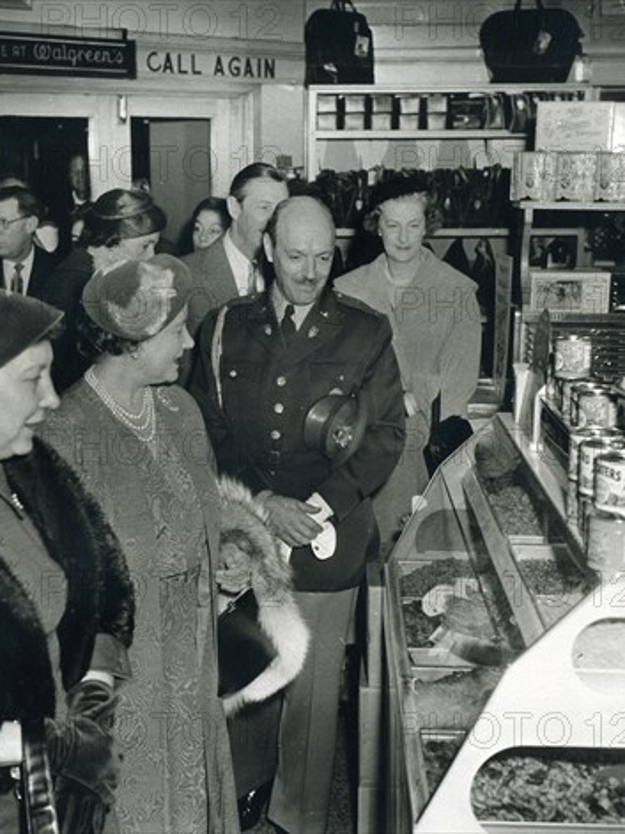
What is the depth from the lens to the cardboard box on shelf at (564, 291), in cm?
462.9
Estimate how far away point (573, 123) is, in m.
4.71
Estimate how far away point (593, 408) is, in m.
2.25
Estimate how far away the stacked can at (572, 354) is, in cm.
254.1
